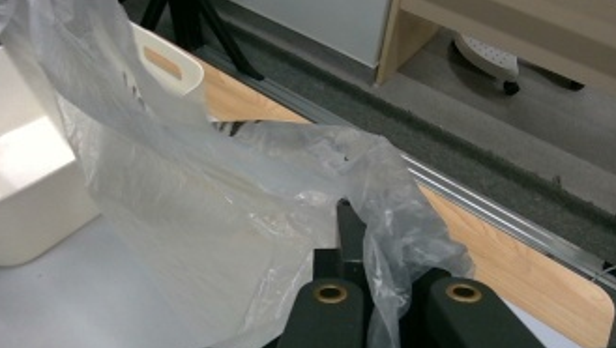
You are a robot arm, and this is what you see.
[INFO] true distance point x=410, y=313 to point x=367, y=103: 60.8 in
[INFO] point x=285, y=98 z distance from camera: 61.9 in
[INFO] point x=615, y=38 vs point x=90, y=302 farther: point x=615, y=38
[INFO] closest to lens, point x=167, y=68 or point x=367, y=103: point x=167, y=68
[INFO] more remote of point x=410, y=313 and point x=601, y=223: point x=601, y=223
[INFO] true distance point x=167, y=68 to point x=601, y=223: 53.1 in
